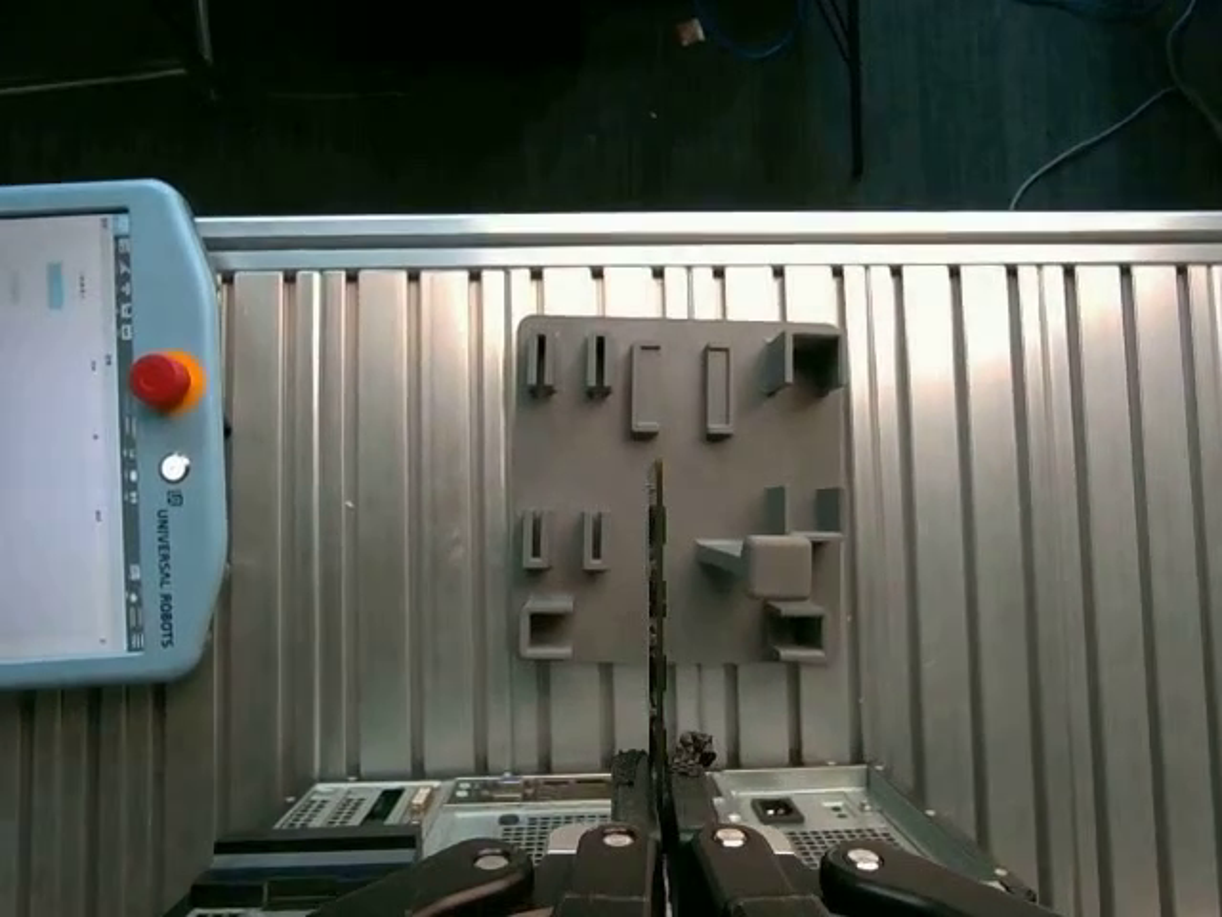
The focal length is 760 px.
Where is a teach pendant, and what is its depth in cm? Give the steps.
Location: (96, 423)
Edge pixels: (114, 182), (114, 682)
Apparent size = 682 - 182 = 500 px
Real size ≈ 29.1 cm
Distance from the camera = focal length · real size / apparent size = 760 · 29.1 / 500 = 44.2 cm
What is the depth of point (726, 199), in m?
1.33
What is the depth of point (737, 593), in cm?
47.3
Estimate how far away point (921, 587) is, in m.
0.48
